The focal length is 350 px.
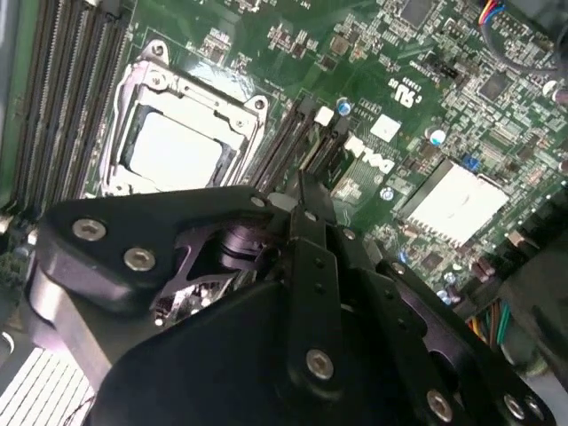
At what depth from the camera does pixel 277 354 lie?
0.217ft

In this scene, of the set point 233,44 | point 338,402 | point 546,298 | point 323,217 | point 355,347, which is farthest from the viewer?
point 546,298

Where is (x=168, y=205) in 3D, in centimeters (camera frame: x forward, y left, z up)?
(9.2, 3.0, 0.1)

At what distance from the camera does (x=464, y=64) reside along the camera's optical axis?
17.5 cm

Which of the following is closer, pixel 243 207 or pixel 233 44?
pixel 243 207

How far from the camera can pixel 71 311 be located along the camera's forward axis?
2.64 inches

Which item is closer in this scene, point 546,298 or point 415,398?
point 415,398

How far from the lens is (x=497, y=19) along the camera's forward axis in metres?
0.165

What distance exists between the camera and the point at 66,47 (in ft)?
0.552

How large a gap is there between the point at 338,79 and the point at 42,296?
0.158 metres

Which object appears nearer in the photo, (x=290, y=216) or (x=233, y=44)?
(x=290, y=216)

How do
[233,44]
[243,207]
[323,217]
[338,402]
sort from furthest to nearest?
[233,44]
[323,217]
[243,207]
[338,402]

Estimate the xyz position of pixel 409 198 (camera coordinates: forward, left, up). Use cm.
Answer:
(21.7, -7.8, 0.8)

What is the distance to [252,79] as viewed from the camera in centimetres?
17.9

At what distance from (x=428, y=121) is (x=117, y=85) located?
16.5 centimetres

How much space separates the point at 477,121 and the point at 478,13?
53 millimetres

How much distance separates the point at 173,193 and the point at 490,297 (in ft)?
0.739

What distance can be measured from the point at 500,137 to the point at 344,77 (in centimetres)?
9.6

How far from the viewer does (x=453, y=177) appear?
199 mm

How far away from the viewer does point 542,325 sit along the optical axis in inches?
7.48

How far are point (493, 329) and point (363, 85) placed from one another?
17.8 cm

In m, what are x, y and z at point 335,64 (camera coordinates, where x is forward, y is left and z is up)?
(0.175, -0.027, 0.073)

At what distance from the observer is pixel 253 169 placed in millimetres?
204
